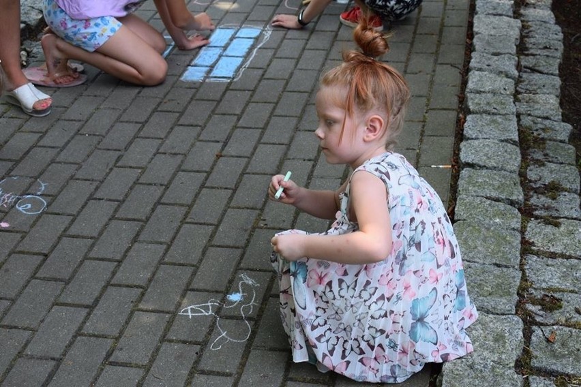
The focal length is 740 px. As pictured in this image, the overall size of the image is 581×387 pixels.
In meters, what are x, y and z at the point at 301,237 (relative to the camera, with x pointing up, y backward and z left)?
(-0.14, -2.40, -0.03)

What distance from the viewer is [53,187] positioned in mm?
3738

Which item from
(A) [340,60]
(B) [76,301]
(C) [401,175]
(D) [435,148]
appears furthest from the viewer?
(A) [340,60]

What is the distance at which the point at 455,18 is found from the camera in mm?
5270

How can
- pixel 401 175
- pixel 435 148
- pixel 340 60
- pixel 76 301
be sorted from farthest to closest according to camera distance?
1. pixel 340 60
2. pixel 435 148
3. pixel 76 301
4. pixel 401 175

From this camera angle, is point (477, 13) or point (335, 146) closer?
point (335, 146)

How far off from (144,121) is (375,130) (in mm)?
2158

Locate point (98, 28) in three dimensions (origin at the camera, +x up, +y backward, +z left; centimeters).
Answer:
(101, -454, 118)

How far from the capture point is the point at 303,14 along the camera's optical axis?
16.8ft

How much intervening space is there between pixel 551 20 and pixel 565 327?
318 centimetres

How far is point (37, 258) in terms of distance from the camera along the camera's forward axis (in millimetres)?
3254

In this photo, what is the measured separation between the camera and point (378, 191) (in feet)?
7.69

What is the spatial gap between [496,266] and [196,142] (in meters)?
1.80

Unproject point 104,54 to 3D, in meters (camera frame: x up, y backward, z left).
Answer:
(0.87, -4.63, 1.16)

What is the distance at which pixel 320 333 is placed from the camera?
2547mm

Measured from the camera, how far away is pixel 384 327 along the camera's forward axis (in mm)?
2475

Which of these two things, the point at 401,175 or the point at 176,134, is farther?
the point at 176,134

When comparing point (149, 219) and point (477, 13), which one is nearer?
point (149, 219)

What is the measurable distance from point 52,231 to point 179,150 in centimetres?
86

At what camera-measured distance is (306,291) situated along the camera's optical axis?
253 cm

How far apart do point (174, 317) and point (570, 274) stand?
5.26 ft

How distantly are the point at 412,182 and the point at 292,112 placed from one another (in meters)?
1.89

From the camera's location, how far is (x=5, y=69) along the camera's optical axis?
443 centimetres
